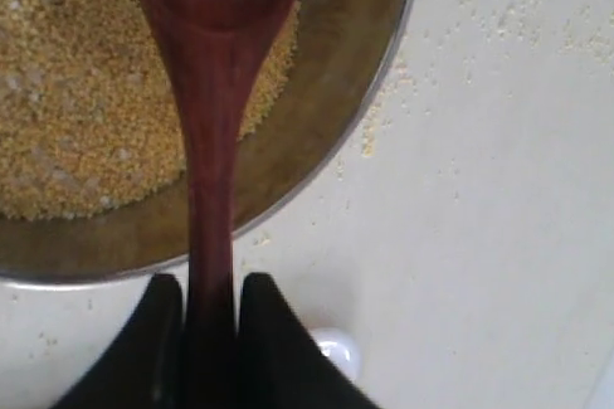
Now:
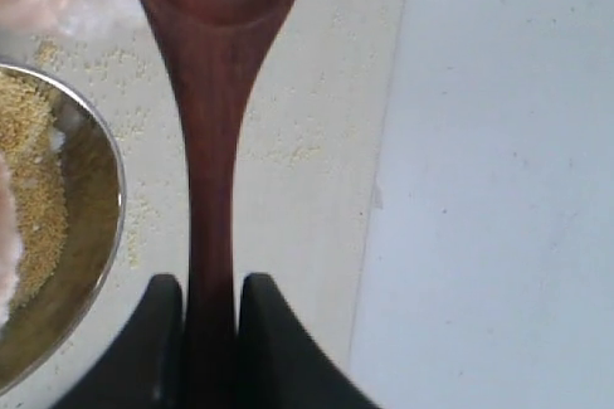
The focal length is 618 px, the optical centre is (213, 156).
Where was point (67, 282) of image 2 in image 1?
[293, 120]
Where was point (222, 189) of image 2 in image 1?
moved
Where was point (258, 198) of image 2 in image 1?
[555, 104]
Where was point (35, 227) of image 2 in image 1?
hidden
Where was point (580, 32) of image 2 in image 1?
out of view
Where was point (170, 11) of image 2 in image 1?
moved
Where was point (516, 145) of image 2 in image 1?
out of view
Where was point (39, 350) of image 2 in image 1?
[239, 208]
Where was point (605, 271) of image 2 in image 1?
out of view
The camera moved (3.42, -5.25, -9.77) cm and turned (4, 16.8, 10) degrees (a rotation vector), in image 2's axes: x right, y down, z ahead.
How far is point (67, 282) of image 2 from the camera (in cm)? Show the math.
In image 1: (293, 120)
Lens distortion: small
Corrected for the turn = (293, 120) rotated by (-4, -16.8, -10) degrees = (108, 166)
Disparity in y = 166 - 282 = -116 px
Pixels from centre = 166 - 156 = 10 px
Depth = (focal length * move down - pixels from centre * move ahead) / disparity = (618 * (-5.25) - 10 * (-9.77)) / (-116) = (-3244.5 - (-97.7)) / (-116) = -3146.8 / (-116) = 27.1 cm
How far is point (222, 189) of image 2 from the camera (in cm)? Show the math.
In image 1: it moved, so can't triangulate
Depth: about 10.4 cm
